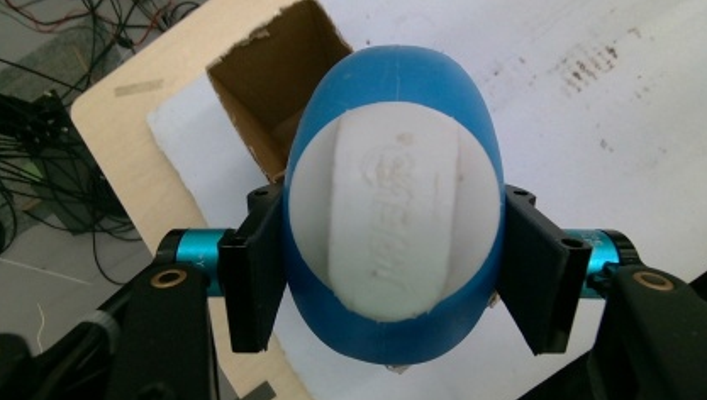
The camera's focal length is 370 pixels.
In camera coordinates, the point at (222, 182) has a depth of 42.8 centimeters.
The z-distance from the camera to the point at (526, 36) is 41.1 centimeters.
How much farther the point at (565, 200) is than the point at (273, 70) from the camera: 6.8 centimeters.
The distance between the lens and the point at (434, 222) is 7.0 centimeters.
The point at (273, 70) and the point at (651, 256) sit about 42.0 centimeters from each other.
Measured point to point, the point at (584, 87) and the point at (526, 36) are 8.5 centimeters apart.
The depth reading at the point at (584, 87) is 39.9 centimeters.
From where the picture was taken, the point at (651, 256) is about 37.7 centimeters away.
